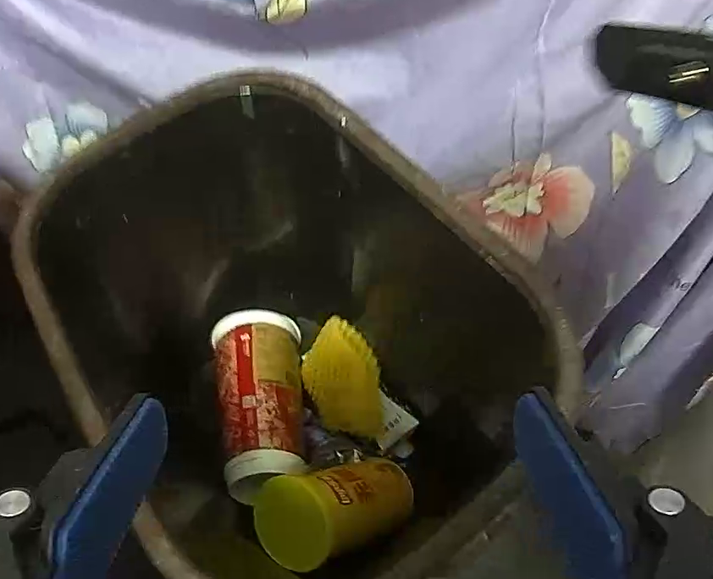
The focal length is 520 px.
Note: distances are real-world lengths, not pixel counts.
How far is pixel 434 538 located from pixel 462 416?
0.633ft

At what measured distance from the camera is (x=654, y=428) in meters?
0.479

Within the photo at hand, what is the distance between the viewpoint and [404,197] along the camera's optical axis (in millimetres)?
281

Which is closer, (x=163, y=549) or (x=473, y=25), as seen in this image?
(x=163, y=549)

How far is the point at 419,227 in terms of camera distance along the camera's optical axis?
28.6 centimetres

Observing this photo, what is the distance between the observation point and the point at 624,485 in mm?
76

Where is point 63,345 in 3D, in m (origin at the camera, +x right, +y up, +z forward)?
(-0.139, -0.029, 0.220)

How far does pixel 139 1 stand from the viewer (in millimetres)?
338

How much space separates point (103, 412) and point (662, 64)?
0.240 m

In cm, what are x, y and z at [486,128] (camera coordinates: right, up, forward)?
(10.5, 12.7, 39.2)

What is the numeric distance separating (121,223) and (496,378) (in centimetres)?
26.7

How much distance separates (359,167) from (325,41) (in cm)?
14.6

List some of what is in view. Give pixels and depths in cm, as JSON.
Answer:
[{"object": "yellow ridged wrapper", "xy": [339, 376], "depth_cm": 45.3}, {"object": "dark brown trash bin", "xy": [542, 316], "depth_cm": 23.1}, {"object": "yellow cup", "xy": [329, 506], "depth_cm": 32.3}, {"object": "red paper cup", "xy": [258, 392], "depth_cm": 42.2}]

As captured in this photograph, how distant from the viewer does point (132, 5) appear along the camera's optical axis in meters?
0.342

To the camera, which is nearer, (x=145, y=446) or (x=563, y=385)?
(x=145, y=446)

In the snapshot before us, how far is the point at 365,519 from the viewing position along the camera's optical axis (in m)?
0.340

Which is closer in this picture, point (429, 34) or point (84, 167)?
point (84, 167)

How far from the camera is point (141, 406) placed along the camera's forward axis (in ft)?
0.343
